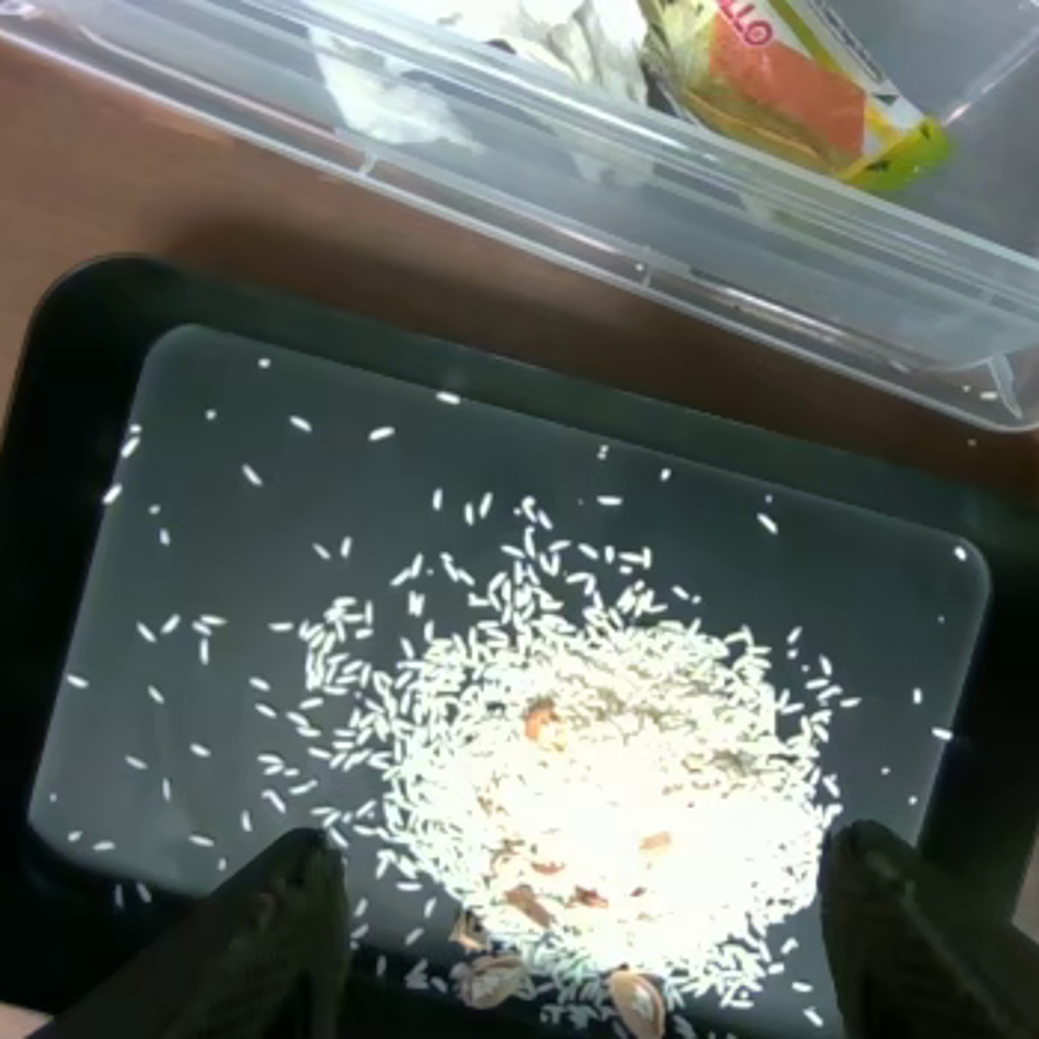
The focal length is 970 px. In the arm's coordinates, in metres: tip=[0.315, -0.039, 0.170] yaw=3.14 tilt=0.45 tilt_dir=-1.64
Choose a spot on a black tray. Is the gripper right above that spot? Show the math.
Black tray: pixel (4, 740)
Going straight down, the gripper lands at: (550, 651)
Error right in the picture ~ -0.149 m
Error up in the picture ~ -0.025 m
Picture right, in the arm's axes = (cos(yaw), sin(yaw)) = (cos(3.14), sin(3.14)) = (-1.000, 0.002)
Picture up, in the arm's axes = (-sin(yaw), cos(yaw)) = (-0.002, -1.000)
Move = error right * picture right + error up * picture up = -0.149 * (-1.000, 0.002) + (-0.025) * (-0.002, -1.000) = (0.149, 0.025) m
Goal = tip + move = (0.315, -0.039) + (0.149, 0.025) = (0.464, -0.014) m
Length of the move = sqrt(0.149**2 + 0.025**2) = 0.151 m
Lined up (within 0.02 m)? 0.151 >= 0.02, so no
